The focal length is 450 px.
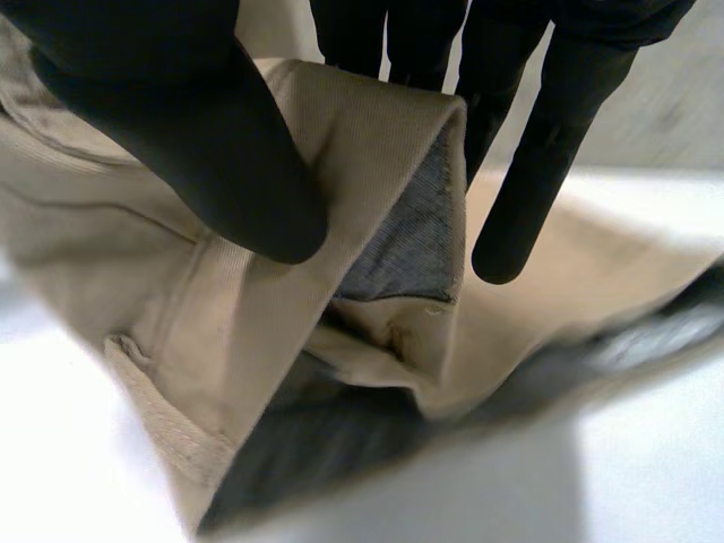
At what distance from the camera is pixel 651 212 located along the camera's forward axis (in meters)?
0.425

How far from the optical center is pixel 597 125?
591mm

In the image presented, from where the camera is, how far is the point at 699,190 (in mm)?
488

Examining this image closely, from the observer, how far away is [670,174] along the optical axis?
581 millimetres

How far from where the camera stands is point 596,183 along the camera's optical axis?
522 millimetres

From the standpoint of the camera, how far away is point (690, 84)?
0.539 meters

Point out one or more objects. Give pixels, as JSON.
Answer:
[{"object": "tan cloth", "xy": [362, 148]}]

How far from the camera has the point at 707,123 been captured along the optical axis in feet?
1.795

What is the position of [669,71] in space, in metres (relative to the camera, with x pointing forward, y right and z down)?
(0.542, 0.382, -0.241)

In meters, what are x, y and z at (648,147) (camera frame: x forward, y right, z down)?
(0.580, 0.382, -0.158)

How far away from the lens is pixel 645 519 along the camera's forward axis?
0.669 feet
